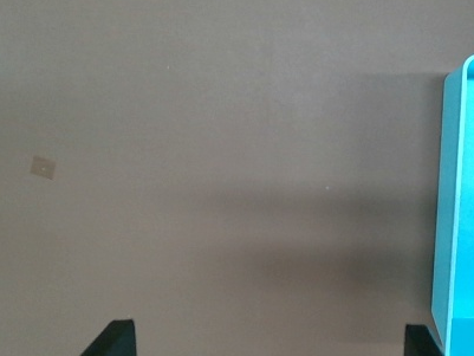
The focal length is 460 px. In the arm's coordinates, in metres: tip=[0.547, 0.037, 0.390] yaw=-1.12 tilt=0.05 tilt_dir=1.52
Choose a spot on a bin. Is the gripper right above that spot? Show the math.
Bin: at (449, 215)
Where the gripper would land: (307, 188)
Gap right in the image ~ 0.154 m
Gap up in the image ~ -0.022 m
Image right, in the arm's axes = (cos(yaw), sin(yaw)) = (cos(-1.12), sin(-1.12)) = (0.436, -0.900)
Image up, in the arm's axes = (-sin(yaw), cos(yaw)) = (0.900, 0.436)
Move = gap right * image right + gap up * image up = 0.154 * (0.436, -0.900) + (-0.022) * (0.900, 0.436) = (0.047, -0.148) m
Target = tip + move = (0.547, 0.037) + (0.047, -0.148) = (0.594, -0.111) m
Distance to move = sqrt(0.047**2 + (-0.148)**2) = 0.155 m
Lined up (within 0.02 m)? 0.155 >= 0.02, so no
